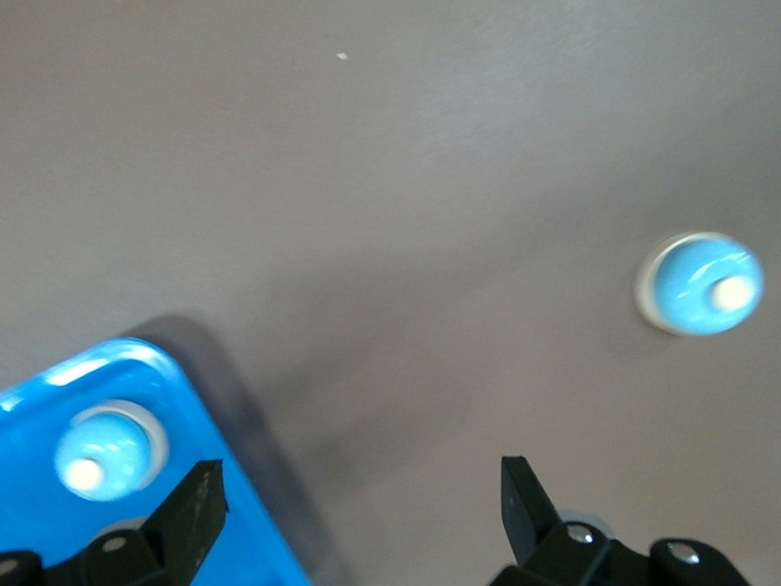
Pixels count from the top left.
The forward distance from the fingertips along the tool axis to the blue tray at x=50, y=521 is 6.6 inches.
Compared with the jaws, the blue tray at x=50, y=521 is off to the left.
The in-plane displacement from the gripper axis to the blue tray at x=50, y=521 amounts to 9.4 inches to the left and 4.9 inches down.
